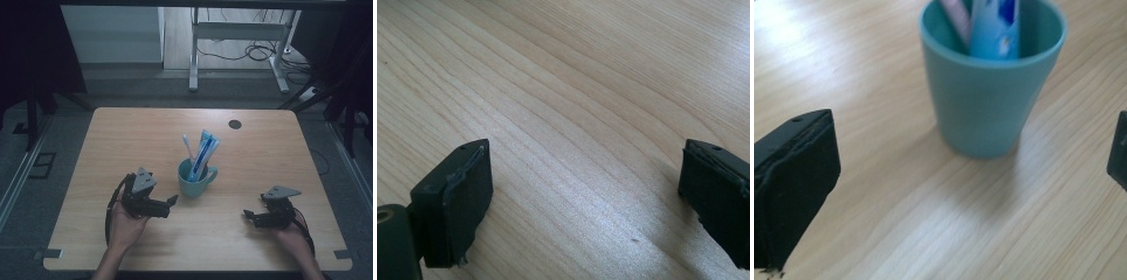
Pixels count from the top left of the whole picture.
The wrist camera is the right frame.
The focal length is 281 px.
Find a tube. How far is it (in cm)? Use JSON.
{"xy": [996, 8], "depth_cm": 15.8}
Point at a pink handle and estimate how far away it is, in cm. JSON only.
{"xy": [951, 4], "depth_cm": 18.1}
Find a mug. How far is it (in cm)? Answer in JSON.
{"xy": [991, 77], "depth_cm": 14.7}
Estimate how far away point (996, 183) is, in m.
0.209
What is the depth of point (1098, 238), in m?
0.184
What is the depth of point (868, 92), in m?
0.268
